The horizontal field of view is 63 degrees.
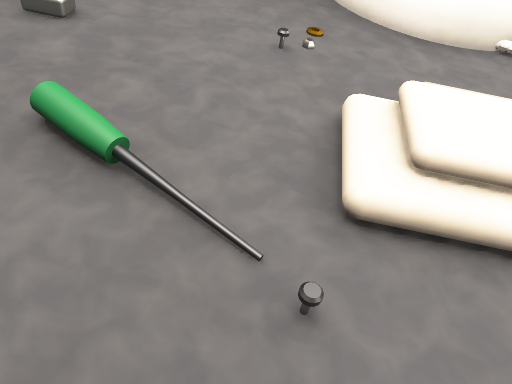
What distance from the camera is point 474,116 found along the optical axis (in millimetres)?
536

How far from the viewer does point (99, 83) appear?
0.611 m

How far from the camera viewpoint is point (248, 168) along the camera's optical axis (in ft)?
1.713

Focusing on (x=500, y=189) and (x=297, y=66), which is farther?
(x=297, y=66)

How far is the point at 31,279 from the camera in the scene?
0.372 m

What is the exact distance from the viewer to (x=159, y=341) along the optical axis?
34.8 cm

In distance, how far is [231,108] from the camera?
2.012ft

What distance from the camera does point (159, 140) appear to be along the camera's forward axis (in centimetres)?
53.7

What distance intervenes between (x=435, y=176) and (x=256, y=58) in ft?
1.277

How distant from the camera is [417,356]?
37.2cm

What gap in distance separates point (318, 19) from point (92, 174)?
0.645m

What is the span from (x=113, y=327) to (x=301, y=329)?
0.161 metres

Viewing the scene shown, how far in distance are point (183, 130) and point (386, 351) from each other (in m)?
0.360

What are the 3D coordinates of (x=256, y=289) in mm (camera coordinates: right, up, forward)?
(0, -92, 398)

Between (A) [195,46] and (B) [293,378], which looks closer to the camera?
(B) [293,378]

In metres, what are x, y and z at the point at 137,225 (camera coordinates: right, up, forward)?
(-0.122, -0.034, 0.433)

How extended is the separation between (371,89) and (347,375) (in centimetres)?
50.5

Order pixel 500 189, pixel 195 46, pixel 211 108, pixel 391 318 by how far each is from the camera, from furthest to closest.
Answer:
pixel 195 46
pixel 211 108
pixel 500 189
pixel 391 318

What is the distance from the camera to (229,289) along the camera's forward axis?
0.394m

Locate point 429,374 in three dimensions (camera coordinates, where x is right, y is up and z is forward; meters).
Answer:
(0.149, -0.157, 0.361)

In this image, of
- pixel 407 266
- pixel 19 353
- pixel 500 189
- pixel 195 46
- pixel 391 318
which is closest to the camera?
pixel 19 353

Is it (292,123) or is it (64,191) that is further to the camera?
(292,123)

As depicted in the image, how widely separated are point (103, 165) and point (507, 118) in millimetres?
510
